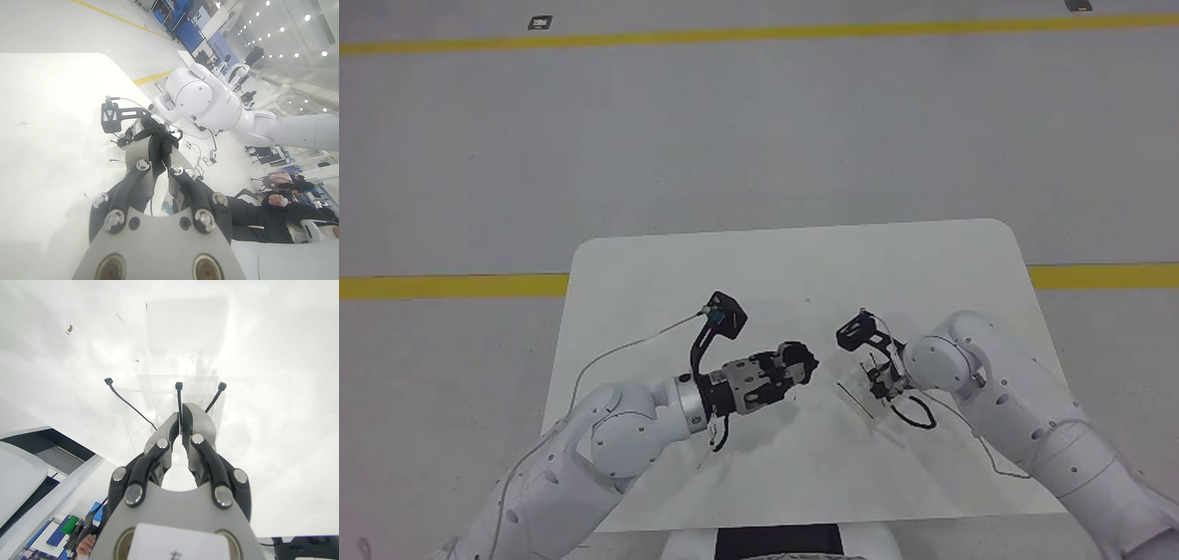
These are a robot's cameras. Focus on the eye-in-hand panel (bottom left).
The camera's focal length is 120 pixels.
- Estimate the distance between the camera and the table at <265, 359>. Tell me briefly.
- Estimated at 102 mm.
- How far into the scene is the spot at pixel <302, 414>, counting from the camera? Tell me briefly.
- The camera is 119 mm from the spot at pixel <302, 414>.
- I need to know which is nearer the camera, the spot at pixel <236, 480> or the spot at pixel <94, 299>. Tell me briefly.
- The spot at pixel <236, 480> is closest.
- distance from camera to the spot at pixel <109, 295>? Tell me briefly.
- Maybe 101 mm.
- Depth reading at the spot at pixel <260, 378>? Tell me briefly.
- Somewhere near 110 mm.
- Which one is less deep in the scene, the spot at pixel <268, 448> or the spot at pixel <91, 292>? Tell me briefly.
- Should be the spot at pixel <91, 292>.
